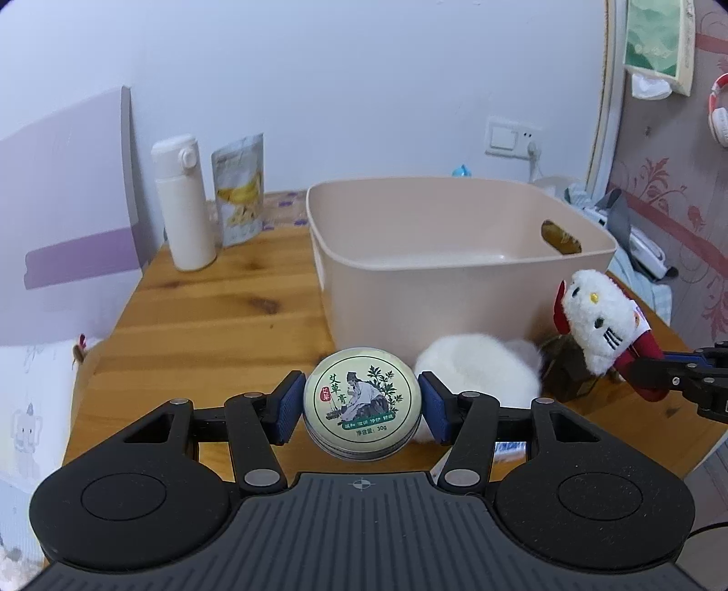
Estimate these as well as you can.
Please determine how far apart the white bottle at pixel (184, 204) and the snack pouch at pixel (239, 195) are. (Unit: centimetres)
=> 10.5 cm
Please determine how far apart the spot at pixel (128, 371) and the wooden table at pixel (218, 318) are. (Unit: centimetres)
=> 11.9 cm
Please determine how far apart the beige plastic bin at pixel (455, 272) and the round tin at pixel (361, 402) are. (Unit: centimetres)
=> 12.3 cm
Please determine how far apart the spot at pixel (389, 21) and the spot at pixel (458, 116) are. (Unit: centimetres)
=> 26.9 cm
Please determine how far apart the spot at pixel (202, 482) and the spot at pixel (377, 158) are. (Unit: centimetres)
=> 73.1 cm
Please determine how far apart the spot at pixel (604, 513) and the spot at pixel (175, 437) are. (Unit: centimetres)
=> 9.7 cm
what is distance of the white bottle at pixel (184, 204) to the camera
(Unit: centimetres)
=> 37.5 cm
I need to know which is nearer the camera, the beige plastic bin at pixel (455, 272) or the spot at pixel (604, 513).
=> the spot at pixel (604, 513)
